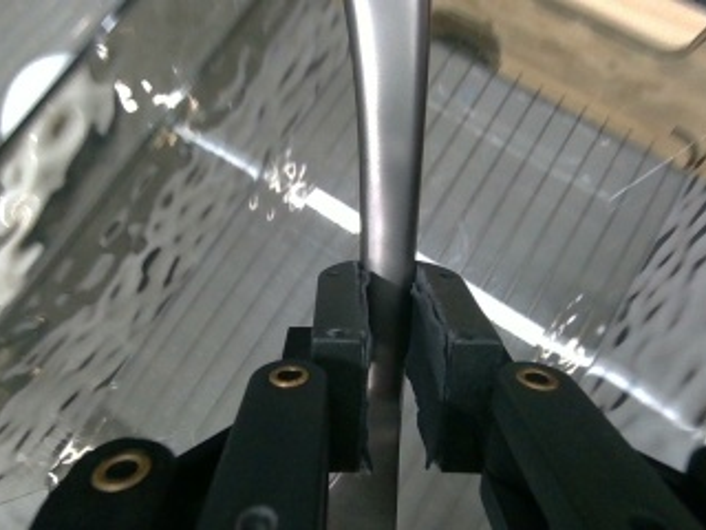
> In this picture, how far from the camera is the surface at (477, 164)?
0.198 meters
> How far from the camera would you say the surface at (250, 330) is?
0.183 meters
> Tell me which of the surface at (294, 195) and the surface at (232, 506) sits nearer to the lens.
the surface at (232, 506)
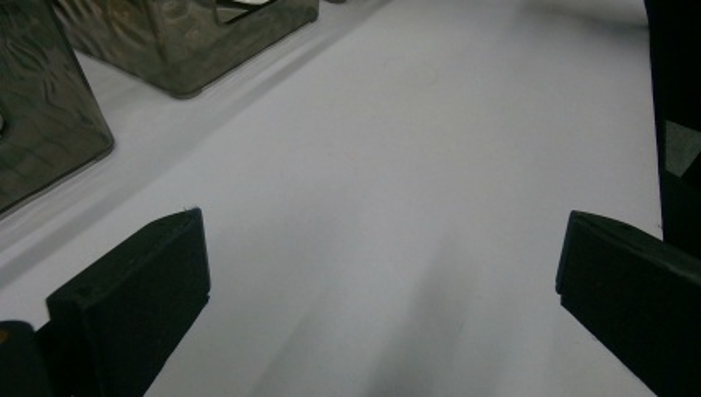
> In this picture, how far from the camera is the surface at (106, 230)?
0.154 meters
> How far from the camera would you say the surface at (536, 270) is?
0.167 meters
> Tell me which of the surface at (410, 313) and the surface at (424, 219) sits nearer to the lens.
the surface at (410, 313)
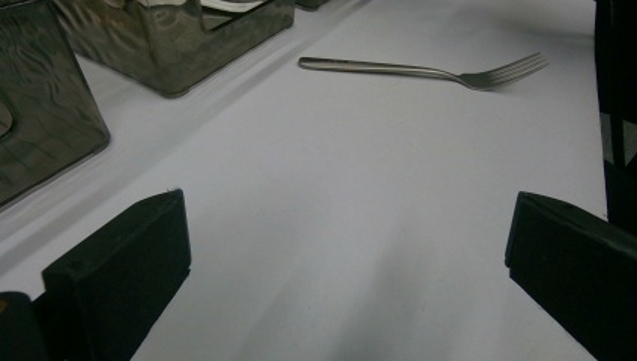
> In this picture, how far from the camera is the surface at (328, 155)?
0.198 meters
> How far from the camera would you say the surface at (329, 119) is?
0.220 meters
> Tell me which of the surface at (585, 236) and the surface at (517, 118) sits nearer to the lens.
the surface at (585, 236)
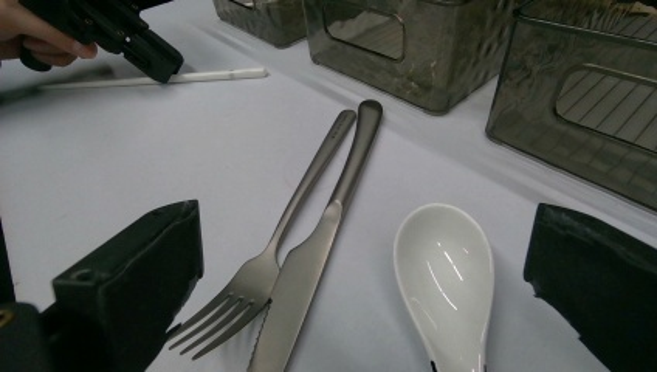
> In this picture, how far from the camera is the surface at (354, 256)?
0.167 meters
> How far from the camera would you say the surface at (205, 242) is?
0.185 meters
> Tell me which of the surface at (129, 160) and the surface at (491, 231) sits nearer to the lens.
the surface at (491, 231)
